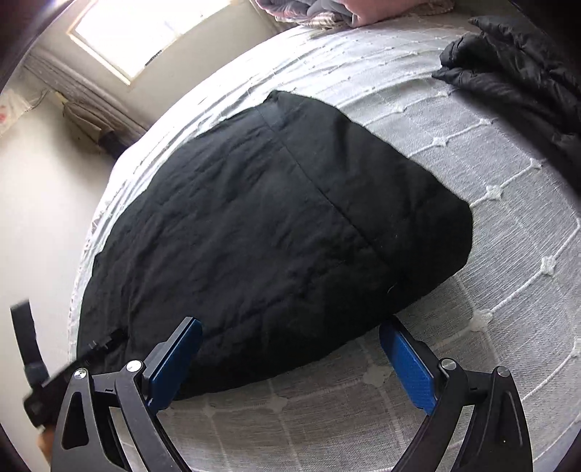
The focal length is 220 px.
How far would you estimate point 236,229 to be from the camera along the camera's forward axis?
15.1 cm

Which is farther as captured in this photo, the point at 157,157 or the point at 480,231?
the point at 157,157

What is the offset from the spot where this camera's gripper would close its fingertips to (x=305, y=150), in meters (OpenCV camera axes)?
(0.009, -0.114, 0.025)

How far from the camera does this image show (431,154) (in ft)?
0.46

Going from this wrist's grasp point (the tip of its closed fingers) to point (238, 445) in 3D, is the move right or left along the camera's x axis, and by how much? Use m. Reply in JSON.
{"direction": "left", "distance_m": 0.040}

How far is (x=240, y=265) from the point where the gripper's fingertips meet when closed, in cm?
4.5

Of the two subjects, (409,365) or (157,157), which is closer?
(409,365)

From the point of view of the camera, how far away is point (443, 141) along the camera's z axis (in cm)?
13.9

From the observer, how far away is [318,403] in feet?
0.37

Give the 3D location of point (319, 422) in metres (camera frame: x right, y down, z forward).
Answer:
(0.016, 0.099, 0.106)

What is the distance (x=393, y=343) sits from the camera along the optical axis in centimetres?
9.2

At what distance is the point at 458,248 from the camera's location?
8.9 cm

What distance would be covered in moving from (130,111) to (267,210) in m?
2.46

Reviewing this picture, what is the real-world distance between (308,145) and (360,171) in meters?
0.05

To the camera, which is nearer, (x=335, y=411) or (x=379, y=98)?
(x=335, y=411)

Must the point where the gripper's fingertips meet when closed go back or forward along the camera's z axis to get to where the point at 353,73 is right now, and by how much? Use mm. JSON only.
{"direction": "forward", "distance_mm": 115}

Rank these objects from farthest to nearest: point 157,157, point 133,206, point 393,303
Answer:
1. point 157,157
2. point 133,206
3. point 393,303

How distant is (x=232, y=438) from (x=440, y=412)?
5.90 inches

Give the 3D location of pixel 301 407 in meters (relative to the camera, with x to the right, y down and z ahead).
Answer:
(0.006, 0.093, 0.115)

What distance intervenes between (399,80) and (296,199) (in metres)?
0.23

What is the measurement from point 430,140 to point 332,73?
233 millimetres

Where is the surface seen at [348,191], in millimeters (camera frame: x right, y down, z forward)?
(31, -35, 119)

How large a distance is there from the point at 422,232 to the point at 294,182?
0.288 feet

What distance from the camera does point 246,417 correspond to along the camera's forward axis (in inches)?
4.99

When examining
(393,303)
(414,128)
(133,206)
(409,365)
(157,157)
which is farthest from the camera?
(157,157)

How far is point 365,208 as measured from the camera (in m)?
0.11

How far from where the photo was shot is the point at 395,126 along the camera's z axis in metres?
0.17
